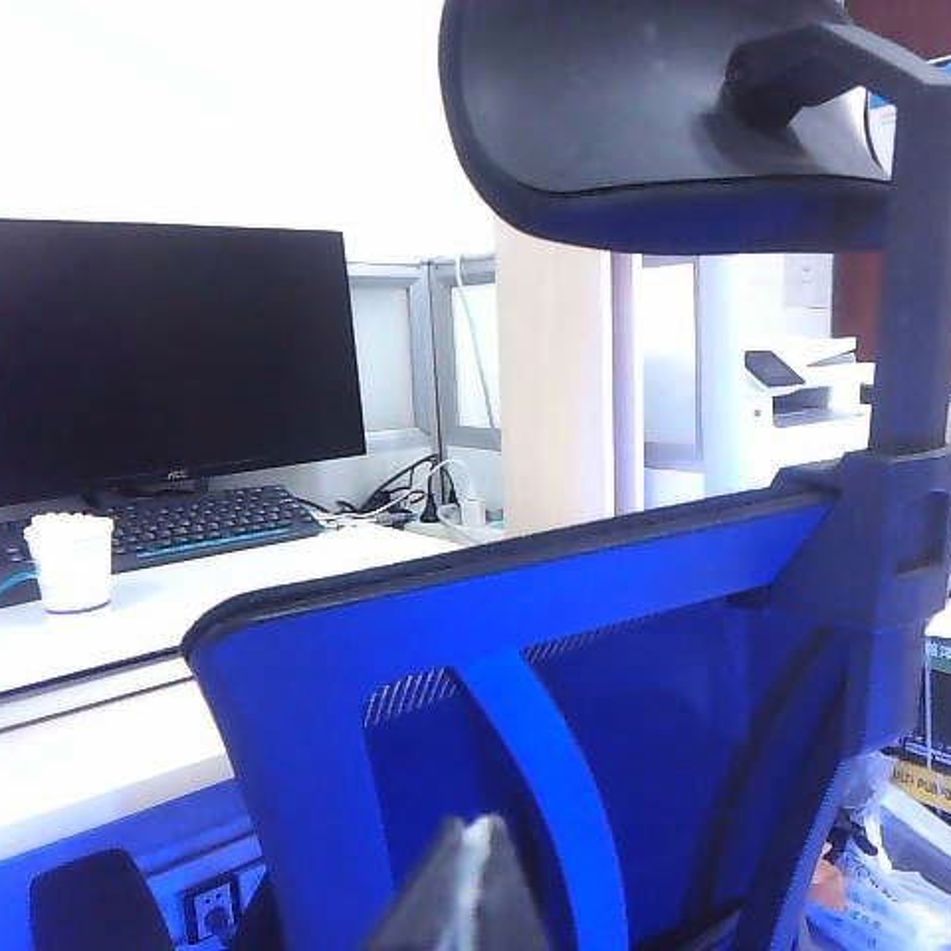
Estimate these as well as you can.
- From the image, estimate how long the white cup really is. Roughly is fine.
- 95 mm
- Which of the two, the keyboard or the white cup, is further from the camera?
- The keyboard
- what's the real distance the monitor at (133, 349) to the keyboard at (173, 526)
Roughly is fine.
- 230 mm
